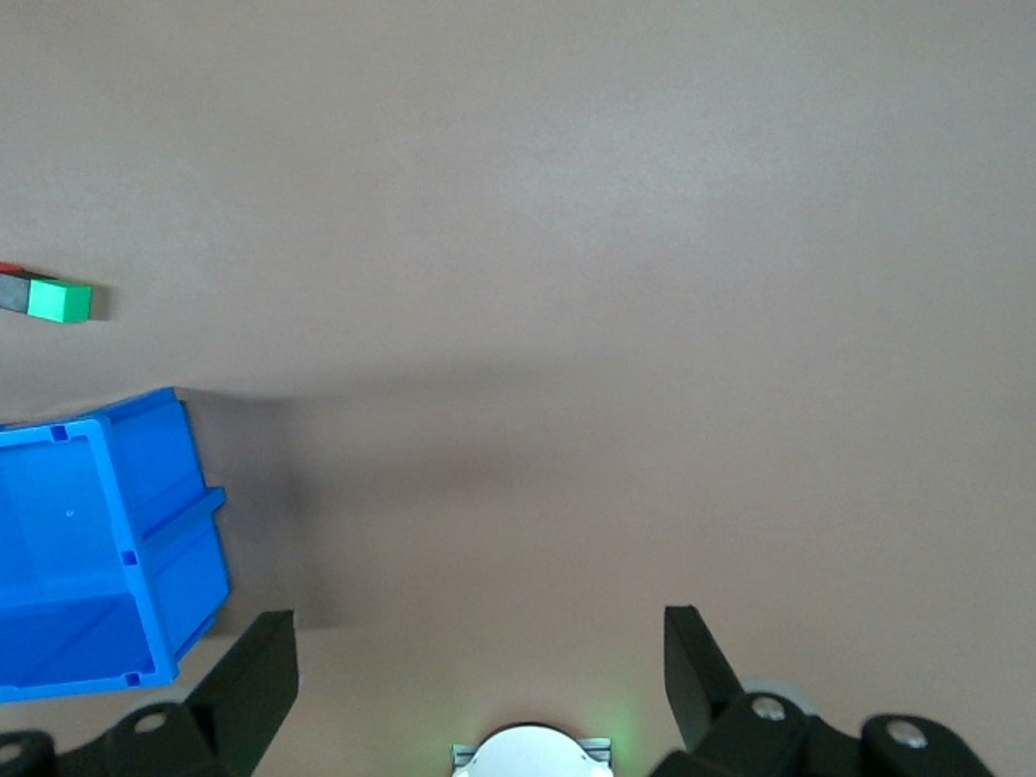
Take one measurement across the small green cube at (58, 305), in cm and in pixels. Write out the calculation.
True size ≈ 4.0 cm
Edges: (56, 321), (63, 282)
Size in pixels = √((63 − 56)² + (321 − 282)²) = 40 px
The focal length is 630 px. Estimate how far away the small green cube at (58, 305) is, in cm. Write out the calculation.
Distance = focal length × true size / size in pixels = 630 × 4.0 / 40 = 63.0 cm
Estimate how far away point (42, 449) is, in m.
0.67
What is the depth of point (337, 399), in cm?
65.0
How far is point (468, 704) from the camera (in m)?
0.72
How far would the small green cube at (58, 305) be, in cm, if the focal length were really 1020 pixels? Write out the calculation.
Distance = focal length × true size / size in pixels = 1020 × 4.0 / 40 = 102.0 cm
